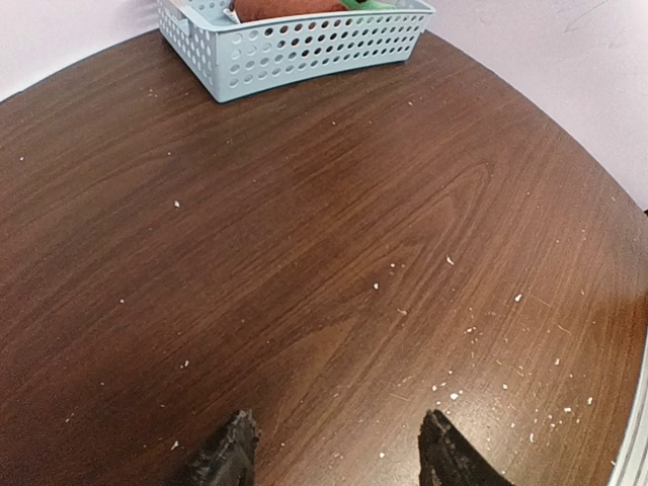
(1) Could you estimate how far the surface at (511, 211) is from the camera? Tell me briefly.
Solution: Maybe 29.8 cm.
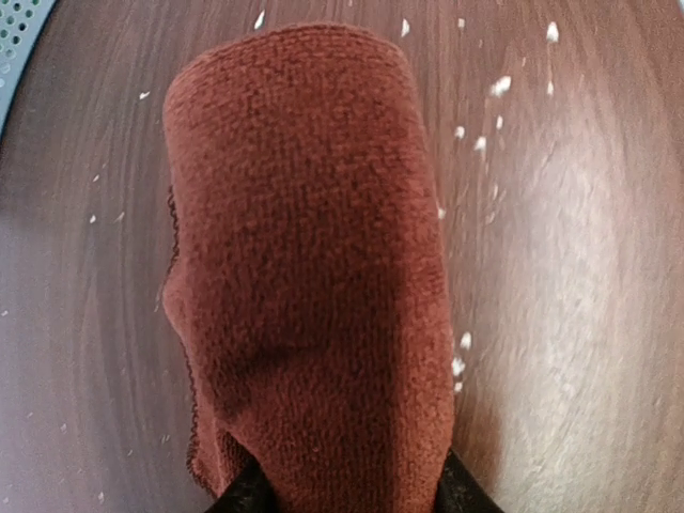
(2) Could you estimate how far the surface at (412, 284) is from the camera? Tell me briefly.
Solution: Maybe 6.0 cm.
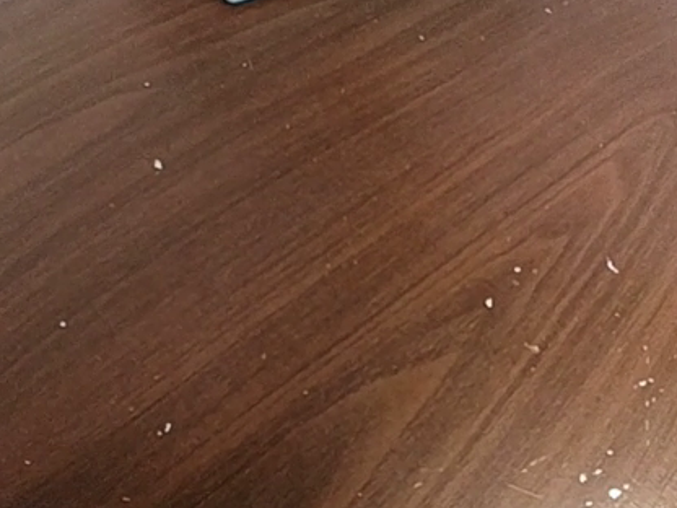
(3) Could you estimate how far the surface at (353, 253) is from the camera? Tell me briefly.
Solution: Maybe 21.6 cm.
